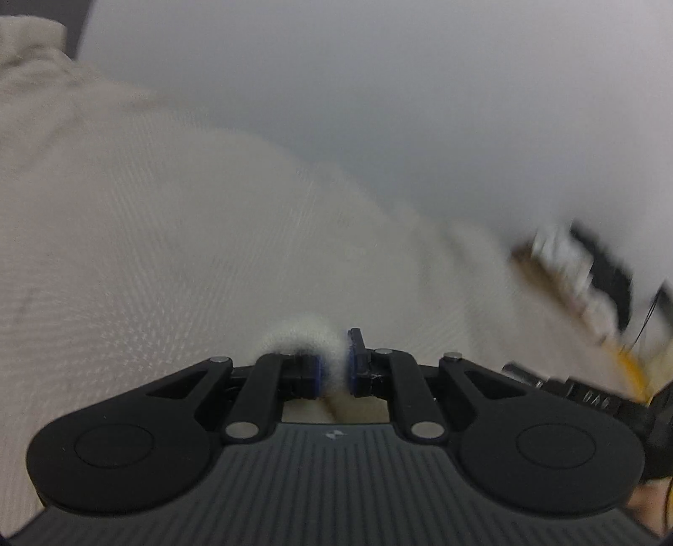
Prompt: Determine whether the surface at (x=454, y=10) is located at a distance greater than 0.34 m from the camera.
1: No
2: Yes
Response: 2: Yes

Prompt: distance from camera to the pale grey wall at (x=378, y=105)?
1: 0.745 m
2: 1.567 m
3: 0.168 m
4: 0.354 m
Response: 1: 0.745 m

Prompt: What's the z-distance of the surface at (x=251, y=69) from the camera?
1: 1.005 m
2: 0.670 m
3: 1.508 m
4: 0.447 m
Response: 2: 0.670 m

